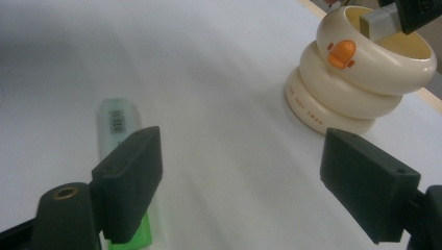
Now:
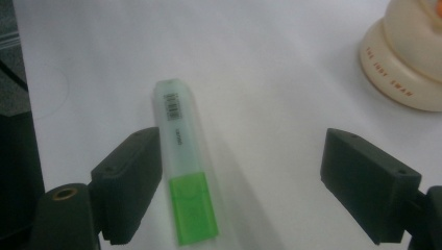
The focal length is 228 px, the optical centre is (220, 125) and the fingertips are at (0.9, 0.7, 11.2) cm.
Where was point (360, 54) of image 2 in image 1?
[285, 90]
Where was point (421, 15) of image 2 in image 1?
[321, 63]
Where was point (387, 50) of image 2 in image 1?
[303, 89]
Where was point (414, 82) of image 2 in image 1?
[323, 114]
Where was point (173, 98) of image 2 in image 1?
[118, 114]
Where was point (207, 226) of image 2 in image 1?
[142, 236]
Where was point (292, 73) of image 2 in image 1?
[229, 101]
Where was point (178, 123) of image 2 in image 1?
[121, 136]
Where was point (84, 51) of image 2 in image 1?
[28, 67]
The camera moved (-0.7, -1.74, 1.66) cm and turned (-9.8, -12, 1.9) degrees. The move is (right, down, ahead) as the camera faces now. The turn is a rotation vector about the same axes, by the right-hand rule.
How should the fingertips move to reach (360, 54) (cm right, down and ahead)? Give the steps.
In image 1: (285, 90)
Lens distortion: small
With the camera's turn undone = (285, 90) rotated by (9.8, 12, -1.9) degrees = (343, 40)
Disparity in x = 343 - 360 = -17 px
Pixels from centre = 343 - 220 = 123 px
Depth = (focal length * move right - pixels from centre * move ahead) / disparity = (228 * (-0.7) - 123 * 1.66) / (-17) = (-159.6 - 204.18) / (-17) = -363.78 / (-17) = 21.4 cm
Right of the camera ~ 13.3 cm
Down from the camera ~ -6.7 cm
Offset = (right, down, depth) - fingertips = (13.3, -6.7, 21.4) - (0.9, 0.7, 11.2) = (12.4, -7.4, 10.2) cm
Between the fingers? no
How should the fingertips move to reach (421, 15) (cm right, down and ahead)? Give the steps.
In image 1: (321, 63)
Lens distortion: small
With the camera's turn undone = (321, 63) rotated by (9.8, 12, -1.9) degrees = (392, 2)
Disparity in x = 392 - 421 = -29 px
Pixels from centre = 392 - 220 = 172 px
Depth = (focal length * move right - pixels from centre * move ahead) / disparity = (228 * (-0.7) - 172 * 1.66) / (-29) = (-159.6 - 285.52) / (-29) = -445.12 / (-29) = 15.3 cm
Right of the camera = (x - centre x) * depth / focal length = (421 - 220) * 15.3 / 228 = 13.5 cm
Down from the camera = (y - centre y) * depth / focal length = (15 - 125) * 15.3 / 228 = -7.4 cm
Offset = (right, down, depth) - fingertips = (13.5, -7.4, 15.3) - (0.9, 0.7, 11.2) = (12.6, -8.1, 4.1) cm
Between the fingers? no
